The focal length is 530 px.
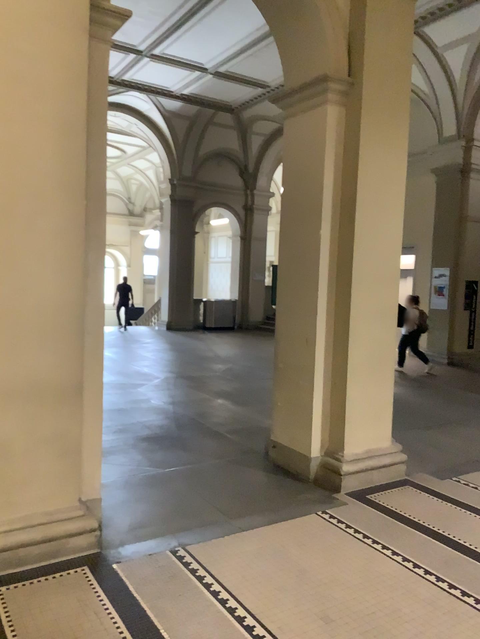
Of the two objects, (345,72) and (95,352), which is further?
(345,72)

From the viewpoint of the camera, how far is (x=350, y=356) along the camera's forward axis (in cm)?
430

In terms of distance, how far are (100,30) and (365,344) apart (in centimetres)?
291

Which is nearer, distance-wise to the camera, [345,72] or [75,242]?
[75,242]

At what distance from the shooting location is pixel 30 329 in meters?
2.94

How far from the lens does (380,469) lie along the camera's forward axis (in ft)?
14.5

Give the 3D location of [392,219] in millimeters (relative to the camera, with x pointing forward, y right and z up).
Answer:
(4406, 1267, 768)

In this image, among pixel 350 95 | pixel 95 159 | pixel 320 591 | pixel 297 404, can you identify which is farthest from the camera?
pixel 297 404

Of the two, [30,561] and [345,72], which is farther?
[345,72]

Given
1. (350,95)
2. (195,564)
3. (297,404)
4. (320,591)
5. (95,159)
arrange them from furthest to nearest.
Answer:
(297,404) → (350,95) → (95,159) → (195,564) → (320,591)

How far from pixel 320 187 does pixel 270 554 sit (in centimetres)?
272

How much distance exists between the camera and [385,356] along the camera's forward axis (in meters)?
4.40

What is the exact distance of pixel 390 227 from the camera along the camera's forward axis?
14.4 feet

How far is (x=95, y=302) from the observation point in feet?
11.0

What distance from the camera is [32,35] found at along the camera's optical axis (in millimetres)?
2842

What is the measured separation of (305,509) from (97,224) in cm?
242

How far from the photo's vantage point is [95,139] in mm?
3188

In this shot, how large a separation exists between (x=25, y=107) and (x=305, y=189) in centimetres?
232

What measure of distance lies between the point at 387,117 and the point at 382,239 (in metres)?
0.98

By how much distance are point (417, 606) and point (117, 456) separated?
2848mm

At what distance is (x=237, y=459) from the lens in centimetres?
479

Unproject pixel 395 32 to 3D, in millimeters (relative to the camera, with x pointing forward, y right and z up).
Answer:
(4223, 1234, 2219)

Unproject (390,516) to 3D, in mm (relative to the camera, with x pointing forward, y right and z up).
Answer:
(3689, 1044, -1414)
